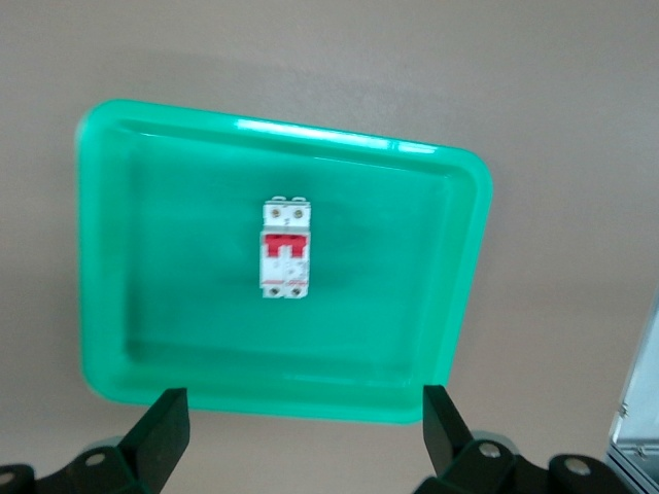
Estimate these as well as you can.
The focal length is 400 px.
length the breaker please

Roughly 7.8 centimetres at its longest.

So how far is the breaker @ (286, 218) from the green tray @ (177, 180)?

About 10.6 centimetres, straight-line.

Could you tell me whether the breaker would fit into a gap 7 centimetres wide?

Yes.

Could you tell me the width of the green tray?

Around 32.7 centimetres across.

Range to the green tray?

Looks like 33.7 centimetres.

